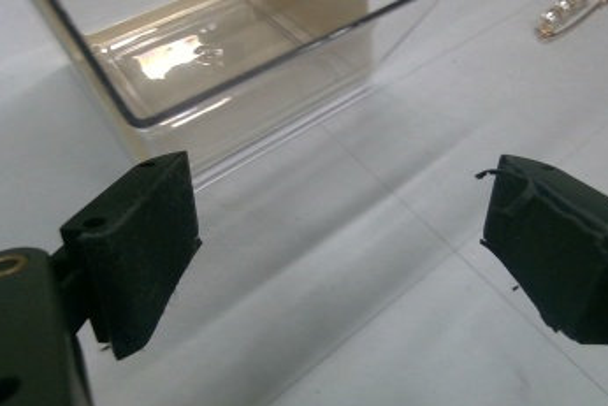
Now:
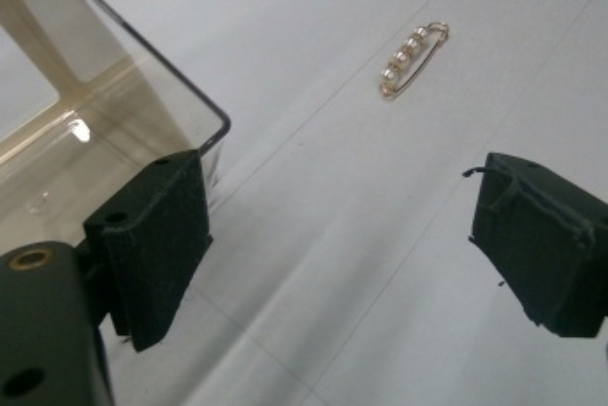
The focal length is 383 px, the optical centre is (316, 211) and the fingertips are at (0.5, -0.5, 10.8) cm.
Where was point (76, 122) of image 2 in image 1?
out of view
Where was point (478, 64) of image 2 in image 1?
out of view
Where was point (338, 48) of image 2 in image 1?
out of view
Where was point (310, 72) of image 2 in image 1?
[468, 6]
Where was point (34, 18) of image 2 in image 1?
out of view
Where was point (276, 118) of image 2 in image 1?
[433, 35]
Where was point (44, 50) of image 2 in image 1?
out of view
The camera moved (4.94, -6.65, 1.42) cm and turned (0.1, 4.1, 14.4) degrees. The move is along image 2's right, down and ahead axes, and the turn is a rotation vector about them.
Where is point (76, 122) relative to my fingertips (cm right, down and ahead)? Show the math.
Match in image 1: out of view, so can't triangulate
Estimated depth ≈ 23.9 cm
Right of the camera = (x − centre x) × depth / focal length = (76 − 316) × 23.9 / 383 = -15.0 cm
Down from the camera = (y − centre y) × depth / focal length = (122 − 211) × 23.9 / 383 = -5.6 cm
From the fingertips = (right, down, depth) − fingertips = (-15.0, -5.6, 23.9) − (0.5, -0.5, 10.8) = (-15.5, -5.1, 13.1) cm
Between the fingers? no
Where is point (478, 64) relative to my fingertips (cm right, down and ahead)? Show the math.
Match in image 1: out of view, so can't triangulate
Estimated depth ≈ 23.5 cm
Right of the camera ≈ 10.1 cm
Down from the camera ≈ -9.1 cm
From the fingertips = (right, down, depth) − fingertips = (10.1, -9.1, 23.5) − (0.5, -0.5, 10.8) = (9.6, -8.6, 12.7) cm
Between the fingers? no
